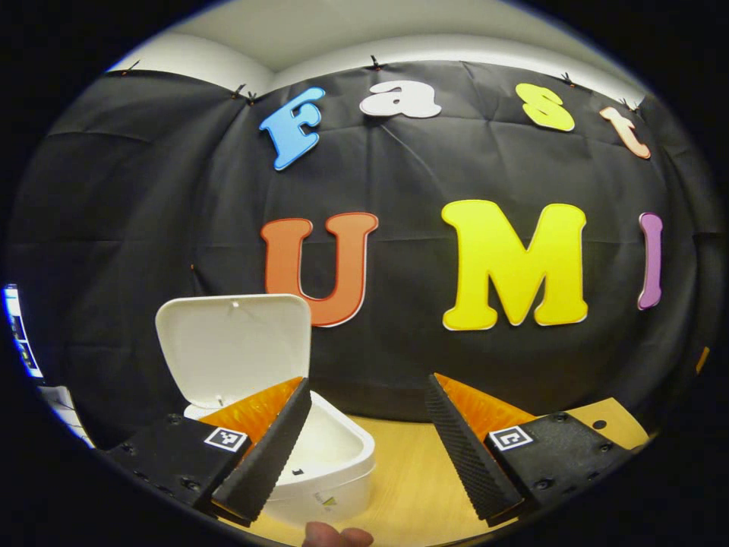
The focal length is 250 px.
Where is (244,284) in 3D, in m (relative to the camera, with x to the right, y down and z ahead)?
(-0.324, 0.031, 0.596)

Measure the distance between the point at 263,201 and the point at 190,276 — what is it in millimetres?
344

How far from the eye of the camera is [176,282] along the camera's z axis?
56.4 cm

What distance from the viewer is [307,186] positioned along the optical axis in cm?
58.5

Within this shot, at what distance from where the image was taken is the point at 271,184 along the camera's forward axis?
0.612 metres

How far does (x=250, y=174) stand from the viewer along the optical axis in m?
0.628

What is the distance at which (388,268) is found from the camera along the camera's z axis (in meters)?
0.508

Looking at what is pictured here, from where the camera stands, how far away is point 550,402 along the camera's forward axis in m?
0.363

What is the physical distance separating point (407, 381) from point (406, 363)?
5.2 cm

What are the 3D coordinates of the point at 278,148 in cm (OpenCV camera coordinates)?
(-26.5, -43.2, 61.6)

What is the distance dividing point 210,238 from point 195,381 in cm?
53.7

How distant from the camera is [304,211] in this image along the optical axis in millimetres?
578

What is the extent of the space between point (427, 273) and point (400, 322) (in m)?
0.130

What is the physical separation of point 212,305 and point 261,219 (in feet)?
1.447

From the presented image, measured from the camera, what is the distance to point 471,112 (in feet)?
1.481

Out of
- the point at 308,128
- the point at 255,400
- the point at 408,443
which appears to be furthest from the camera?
the point at 308,128

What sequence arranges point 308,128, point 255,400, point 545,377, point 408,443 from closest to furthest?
point 255,400
point 545,377
point 408,443
point 308,128

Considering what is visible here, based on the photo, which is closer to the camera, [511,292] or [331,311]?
[511,292]

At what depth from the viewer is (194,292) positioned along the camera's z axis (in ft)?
2.020

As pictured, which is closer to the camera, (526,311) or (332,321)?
(526,311)

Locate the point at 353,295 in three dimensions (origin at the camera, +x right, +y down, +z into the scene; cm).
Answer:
(-2.4, 5.3, 52.7)

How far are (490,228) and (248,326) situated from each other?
0.474 m
